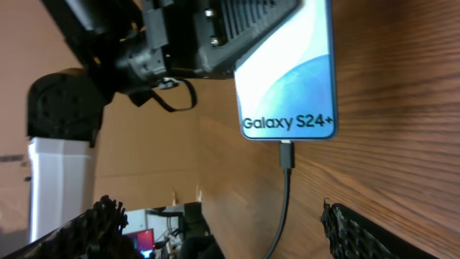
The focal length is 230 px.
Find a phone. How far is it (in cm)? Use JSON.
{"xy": [284, 71], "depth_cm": 16.9}
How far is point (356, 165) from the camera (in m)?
0.264
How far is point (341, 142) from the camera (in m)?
0.282
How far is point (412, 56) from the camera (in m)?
0.205
